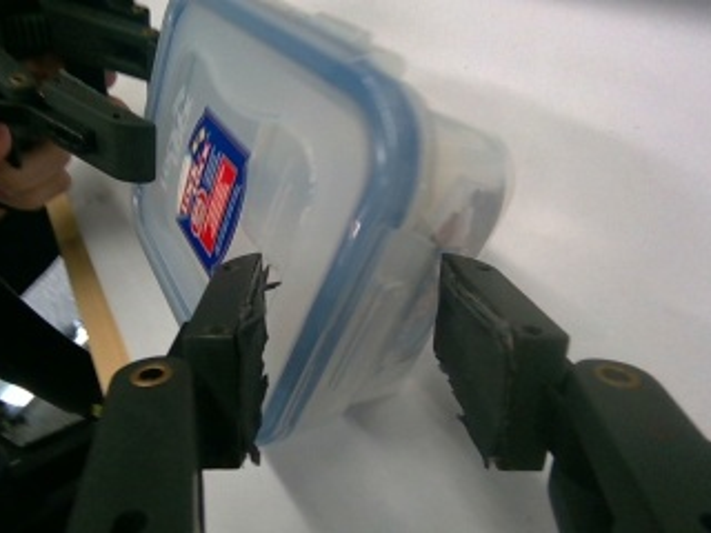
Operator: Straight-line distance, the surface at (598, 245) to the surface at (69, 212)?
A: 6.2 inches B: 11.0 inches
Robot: B
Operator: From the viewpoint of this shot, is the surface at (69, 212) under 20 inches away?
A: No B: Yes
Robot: B
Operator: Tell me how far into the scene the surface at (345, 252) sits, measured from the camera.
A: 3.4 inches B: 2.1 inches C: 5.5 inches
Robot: A
